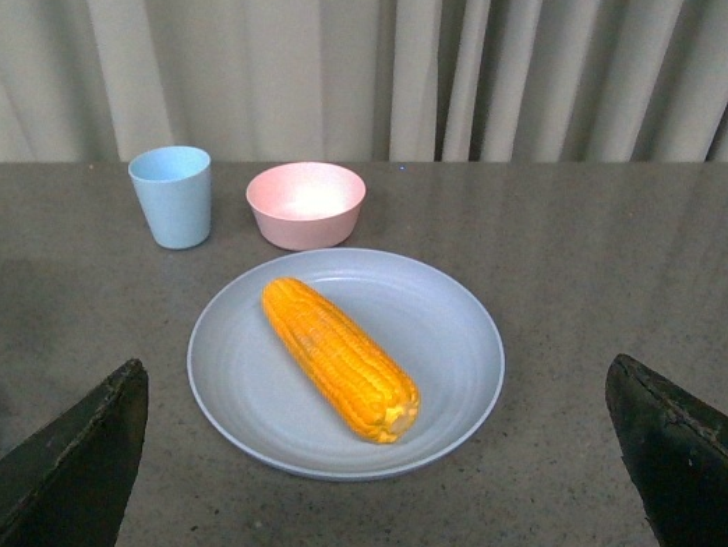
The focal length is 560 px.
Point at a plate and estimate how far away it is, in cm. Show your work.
Pixel: (253, 391)
Edges: (187, 364), (504, 364)
Span in pixels = 504 - 187 = 317 px
Actual span ≈ 22.2 cm
Distance from the camera = focal length * actual span / span in pixels = 560 * 22.2 / 317 = 39.2 cm
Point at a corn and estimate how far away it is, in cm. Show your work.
Pixel: (354, 374)
Edges: (313, 382), (363, 331)
Span in pixels = sqrt((363 - 313)^2 + (382 - 331)^2) = 71 px
Actual span ≈ 4.8 cm
Distance from the camera = focal length * actual span / span in pixels = 560 * 4.8 / 71 = 37.9 cm
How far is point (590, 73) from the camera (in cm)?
68.6
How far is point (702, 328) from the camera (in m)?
0.460
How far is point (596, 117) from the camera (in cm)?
72.5
